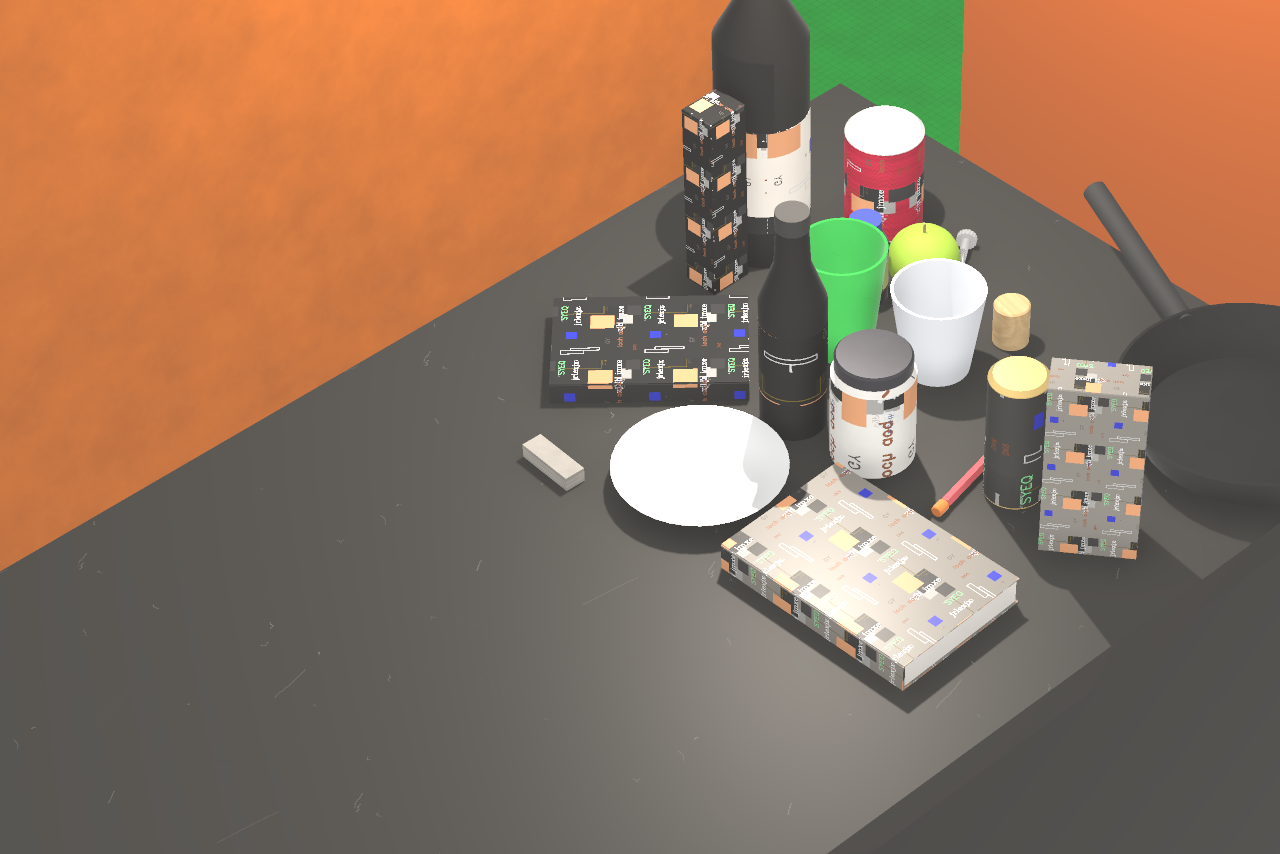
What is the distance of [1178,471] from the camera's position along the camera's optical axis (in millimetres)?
2886

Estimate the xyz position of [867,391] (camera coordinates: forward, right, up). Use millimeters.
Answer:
(2874, 192, 30)

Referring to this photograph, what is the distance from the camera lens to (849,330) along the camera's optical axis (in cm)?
302.3

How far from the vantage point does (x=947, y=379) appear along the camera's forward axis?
3022mm

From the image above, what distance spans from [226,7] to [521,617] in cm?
59.6

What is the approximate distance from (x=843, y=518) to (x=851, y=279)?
233 mm

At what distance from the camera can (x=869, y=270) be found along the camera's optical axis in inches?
117.15

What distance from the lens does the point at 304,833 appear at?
266.1cm

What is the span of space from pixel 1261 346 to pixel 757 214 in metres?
0.470

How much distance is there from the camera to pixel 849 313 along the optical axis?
300.7 centimetres

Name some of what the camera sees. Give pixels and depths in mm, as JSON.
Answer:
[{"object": "box", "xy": [1094, 457], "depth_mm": 2788}]

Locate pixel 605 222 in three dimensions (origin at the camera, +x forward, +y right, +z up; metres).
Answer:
(3.220, -0.033, 0.193)

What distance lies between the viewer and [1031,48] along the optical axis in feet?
11.232

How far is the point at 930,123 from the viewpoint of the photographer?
4.648 metres

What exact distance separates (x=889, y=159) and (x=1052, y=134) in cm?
40.3

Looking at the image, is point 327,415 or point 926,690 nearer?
point 926,690

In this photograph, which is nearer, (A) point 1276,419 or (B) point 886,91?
(A) point 1276,419

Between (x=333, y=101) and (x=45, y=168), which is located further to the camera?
(x=333, y=101)
